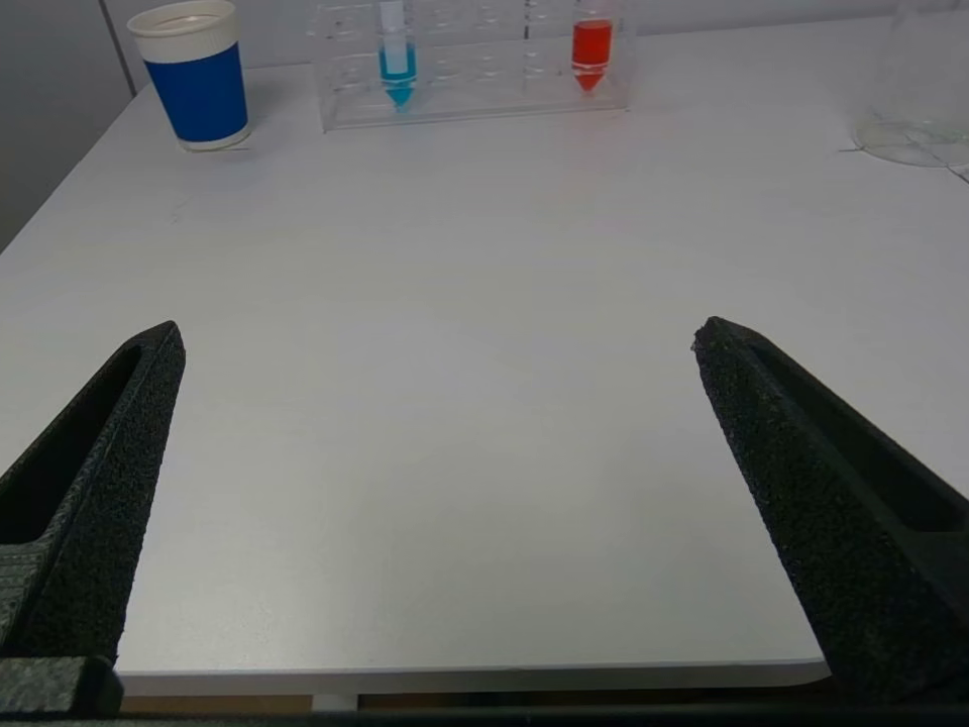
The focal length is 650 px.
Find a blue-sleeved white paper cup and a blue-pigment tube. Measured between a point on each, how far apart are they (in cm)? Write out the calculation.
Blue-sleeved white paper cup: pixel (192, 77), depth ≈ 47.6 cm
Blue-pigment tube: pixel (398, 62), depth ≈ 49.8 cm
Difference across the image ≈ 15.3 cm
Depth difference = 49.8 − 47.6 = 2.2 cm
Distance = √(difference across the image² + depth difference²) = √(15.3² + 2.2²) = 15.5 cm
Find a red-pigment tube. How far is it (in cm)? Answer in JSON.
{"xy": [591, 50], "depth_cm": 48.0}
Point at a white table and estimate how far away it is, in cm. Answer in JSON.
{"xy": [413, 404], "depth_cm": 28.9}
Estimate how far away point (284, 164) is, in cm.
47.8
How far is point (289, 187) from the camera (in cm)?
45.3
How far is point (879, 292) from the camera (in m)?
0.313
